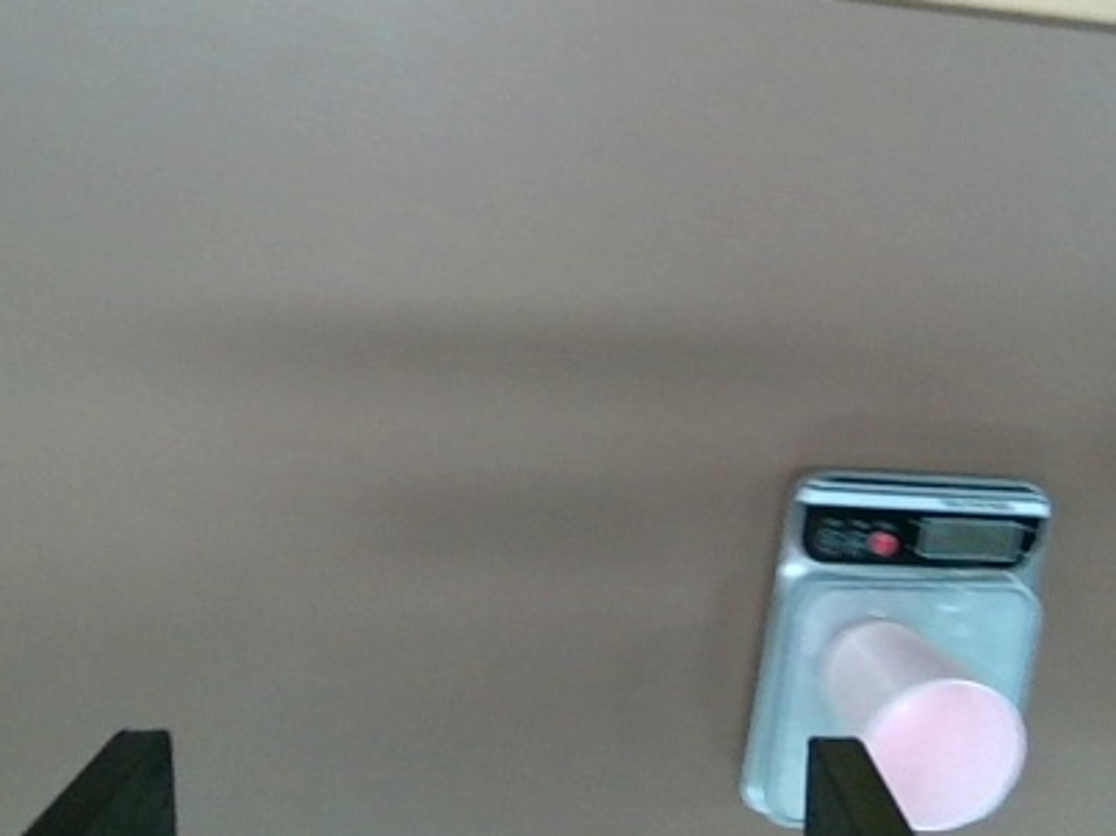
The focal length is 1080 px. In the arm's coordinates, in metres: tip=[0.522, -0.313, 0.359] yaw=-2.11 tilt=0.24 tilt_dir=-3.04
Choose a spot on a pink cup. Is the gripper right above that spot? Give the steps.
Pink cup: pixel (945, 737)
Where the gripper would land: (429, 280)
Gap right in the image ≈ 0.220 m
Gap up in the image ≈ -0.200 m
Image right, in the arm's axes = (cos(yaw), sin(yaw)) = (cos(-2.11), sin(-2.11)) = (-0.513, -0.858)
Image up, in the arm's axes = (-sin(yaw), cos(yaw)) = (0.858, -0.513)
Move = gap right × image right + gap up × image up = 0.220 × (-0.513, -0.858) + (-0.200) × (0.858, -0.513) = (-0.284, -0.086) m
New position = tip + move = (0.522, -0.313) + (-0.284, -0.086) = (0.238, -0.399) m
Length of the move = √((-0.284)² + (-0.086)²) = 0.297 m
Lined up (within 0.02 m)? 0.297 ≥ 0.02, so no
